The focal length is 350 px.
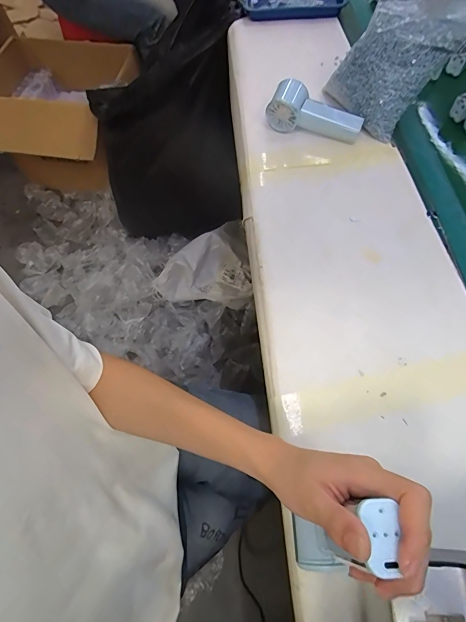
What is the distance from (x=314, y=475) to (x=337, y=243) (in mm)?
340

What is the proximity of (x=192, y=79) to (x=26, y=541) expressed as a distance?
3.008ft

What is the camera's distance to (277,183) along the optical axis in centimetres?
54.8

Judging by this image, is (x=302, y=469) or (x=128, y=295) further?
(x=128, y=295)

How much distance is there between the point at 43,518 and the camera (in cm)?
30.3

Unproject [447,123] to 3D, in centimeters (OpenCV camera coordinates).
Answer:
(37.2, -32.5, 61.1)

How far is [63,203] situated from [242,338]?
35.26 inches

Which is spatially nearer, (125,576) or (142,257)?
(125,576)

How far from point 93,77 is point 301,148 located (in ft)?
3.696

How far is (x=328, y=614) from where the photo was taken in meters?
0.311

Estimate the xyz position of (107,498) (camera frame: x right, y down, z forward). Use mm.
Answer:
(-138, 205, 387)

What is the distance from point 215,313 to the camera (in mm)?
1213

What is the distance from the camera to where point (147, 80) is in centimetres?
88.7

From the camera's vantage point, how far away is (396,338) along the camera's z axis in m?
0.427

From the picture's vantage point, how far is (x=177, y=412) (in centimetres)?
34.6

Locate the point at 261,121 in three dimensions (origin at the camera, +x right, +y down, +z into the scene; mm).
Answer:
(46, -306, 568)

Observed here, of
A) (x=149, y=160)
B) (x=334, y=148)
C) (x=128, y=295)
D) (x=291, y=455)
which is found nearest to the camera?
(x=291, y=455)

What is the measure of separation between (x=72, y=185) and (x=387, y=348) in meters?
1.377

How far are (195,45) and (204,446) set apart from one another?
0.782 m

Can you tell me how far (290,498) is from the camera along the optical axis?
26.2cm

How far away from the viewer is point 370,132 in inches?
21.86

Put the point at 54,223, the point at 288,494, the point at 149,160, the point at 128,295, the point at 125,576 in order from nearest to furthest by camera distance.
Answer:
1. the point at 288,494
2. the point at 125,576
3. the point at 149,160
4. the point at 128,295
5. the point at 54,223

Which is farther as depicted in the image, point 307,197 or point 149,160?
point 149,160
